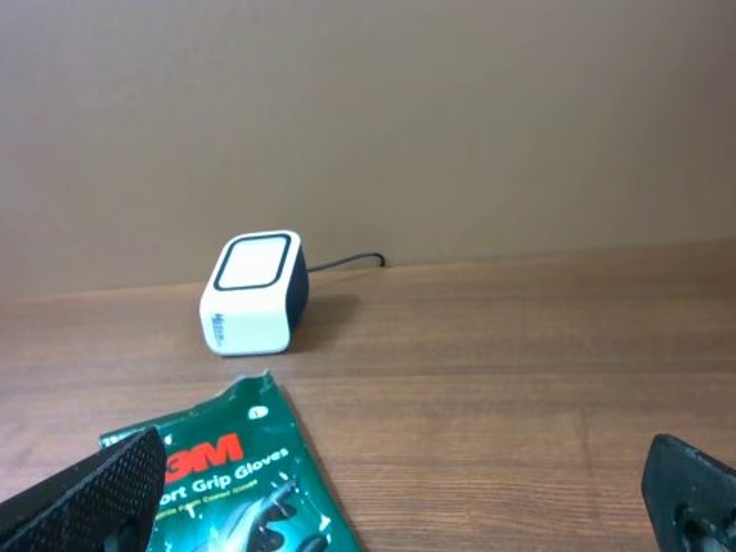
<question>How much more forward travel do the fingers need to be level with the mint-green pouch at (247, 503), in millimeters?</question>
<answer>147 mm from the fingertips.</answer>
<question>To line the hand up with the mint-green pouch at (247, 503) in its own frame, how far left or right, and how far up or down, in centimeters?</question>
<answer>It's 9.8 cm left and 18.5 cm down.</answer>
